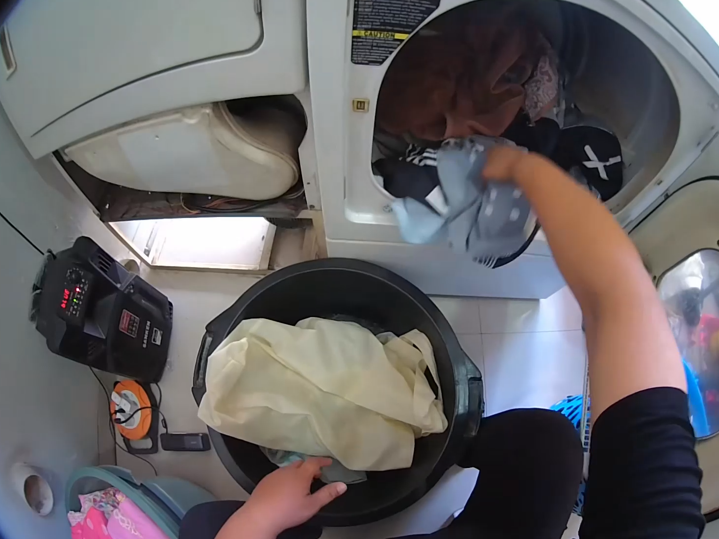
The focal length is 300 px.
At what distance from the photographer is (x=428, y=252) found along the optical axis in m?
0.758

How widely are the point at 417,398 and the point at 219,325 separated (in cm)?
43.9

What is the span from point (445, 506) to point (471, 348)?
45.8 centimetres

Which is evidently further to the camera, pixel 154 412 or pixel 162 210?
pixel 154 412

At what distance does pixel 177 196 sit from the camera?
569 mm

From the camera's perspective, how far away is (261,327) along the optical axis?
619mm

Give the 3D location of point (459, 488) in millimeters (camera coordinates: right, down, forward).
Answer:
(225, 525, 549)

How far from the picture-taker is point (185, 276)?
889 millimetres

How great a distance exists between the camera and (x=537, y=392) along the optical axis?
0.724 meters

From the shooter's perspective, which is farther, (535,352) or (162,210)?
(535,352)

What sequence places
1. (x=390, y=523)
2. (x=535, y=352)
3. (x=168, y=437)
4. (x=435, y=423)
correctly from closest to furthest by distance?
(x=435, y=423)
(x=390, y=523)
(x=168, y=437)
(x=535, y=352)

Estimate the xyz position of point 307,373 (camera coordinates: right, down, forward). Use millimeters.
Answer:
(-108, 211, 587)

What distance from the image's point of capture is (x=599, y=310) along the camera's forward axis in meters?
0.191

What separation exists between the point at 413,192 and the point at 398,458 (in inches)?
20.93

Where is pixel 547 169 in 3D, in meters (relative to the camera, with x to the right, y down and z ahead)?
(0.213, -0.119, 0.284)

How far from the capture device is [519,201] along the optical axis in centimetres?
37.0

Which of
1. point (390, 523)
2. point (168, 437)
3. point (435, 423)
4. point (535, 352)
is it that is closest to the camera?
point (435, 423)

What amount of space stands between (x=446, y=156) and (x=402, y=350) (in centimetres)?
44.3

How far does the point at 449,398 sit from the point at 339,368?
235 millimetres

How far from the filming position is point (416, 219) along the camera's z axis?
490 mm

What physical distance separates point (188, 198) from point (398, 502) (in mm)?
754

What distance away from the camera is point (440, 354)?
61.0cm
